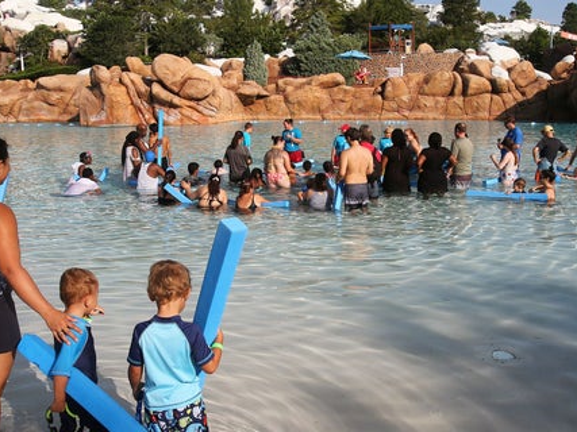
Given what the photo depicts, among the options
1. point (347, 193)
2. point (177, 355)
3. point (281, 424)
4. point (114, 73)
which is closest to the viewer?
point (177, 355)

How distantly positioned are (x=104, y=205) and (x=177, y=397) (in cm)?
877

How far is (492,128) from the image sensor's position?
28931 mm

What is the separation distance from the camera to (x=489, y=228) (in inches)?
369

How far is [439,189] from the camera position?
40.0 feet

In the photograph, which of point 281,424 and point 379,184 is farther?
point 379,184

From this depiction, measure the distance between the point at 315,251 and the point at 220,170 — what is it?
5.42m

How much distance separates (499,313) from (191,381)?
3663 mm

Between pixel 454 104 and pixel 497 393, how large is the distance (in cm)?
3369

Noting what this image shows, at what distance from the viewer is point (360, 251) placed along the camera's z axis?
810 centimetres

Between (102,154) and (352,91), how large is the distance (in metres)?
20.9

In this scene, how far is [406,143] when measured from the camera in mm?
12519

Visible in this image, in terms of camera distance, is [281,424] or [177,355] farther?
[281,424]

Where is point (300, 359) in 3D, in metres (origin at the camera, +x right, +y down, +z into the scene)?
(0.08, 0.99, 4.86)

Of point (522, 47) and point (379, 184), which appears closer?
point (379, 184)

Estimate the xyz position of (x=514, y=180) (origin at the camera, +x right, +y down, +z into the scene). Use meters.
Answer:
(4.15, -0.66, 13.31)

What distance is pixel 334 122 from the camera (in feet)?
113

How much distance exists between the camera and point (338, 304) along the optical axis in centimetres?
610

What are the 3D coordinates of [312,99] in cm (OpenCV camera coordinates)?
(125, -607, 3662)

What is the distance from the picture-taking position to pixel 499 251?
8.09m

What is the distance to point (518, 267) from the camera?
7349mm

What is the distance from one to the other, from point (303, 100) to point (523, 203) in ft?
86.0

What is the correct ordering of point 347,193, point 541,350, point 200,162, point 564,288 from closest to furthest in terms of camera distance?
point 541,350 < point 564,288 < point 347,193 < point 200,162
